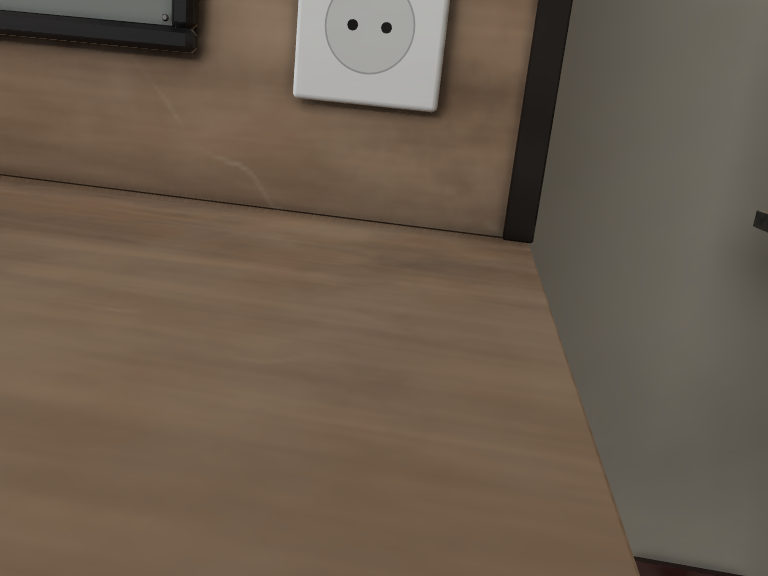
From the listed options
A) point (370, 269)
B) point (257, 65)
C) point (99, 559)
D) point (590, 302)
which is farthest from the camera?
point (590, 302)

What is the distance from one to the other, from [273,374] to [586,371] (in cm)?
81.7

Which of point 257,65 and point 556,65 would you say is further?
point 257,65

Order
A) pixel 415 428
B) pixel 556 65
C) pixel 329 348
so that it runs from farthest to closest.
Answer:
pixel 556 65, pixel 329 348, pixel 415 428

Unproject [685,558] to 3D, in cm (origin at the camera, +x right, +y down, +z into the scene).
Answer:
(44.5, 40.0, 96.9)

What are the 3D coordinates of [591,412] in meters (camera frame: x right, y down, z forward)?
(0.295, 0.177, 0.933)

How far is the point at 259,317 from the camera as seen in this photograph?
211 mm

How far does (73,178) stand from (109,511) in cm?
36.3

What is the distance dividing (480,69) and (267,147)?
13.3 cm

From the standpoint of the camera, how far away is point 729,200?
2.737ft

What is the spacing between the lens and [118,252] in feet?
0.89

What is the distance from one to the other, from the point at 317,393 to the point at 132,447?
0.152 feet

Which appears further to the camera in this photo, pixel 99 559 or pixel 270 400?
pixel 270 400

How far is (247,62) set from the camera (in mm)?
386

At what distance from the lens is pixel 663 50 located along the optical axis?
802 mm

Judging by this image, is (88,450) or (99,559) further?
(88,450)

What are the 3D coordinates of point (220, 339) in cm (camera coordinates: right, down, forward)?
(-4.7, 1.5, 18.9)

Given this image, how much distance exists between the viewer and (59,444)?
0.13 metres

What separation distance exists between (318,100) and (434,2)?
8.5 centimetres

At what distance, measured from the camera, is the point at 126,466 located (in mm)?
123

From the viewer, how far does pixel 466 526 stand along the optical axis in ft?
0.38

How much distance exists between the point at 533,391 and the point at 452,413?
0.03 m

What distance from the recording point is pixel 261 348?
0.19m
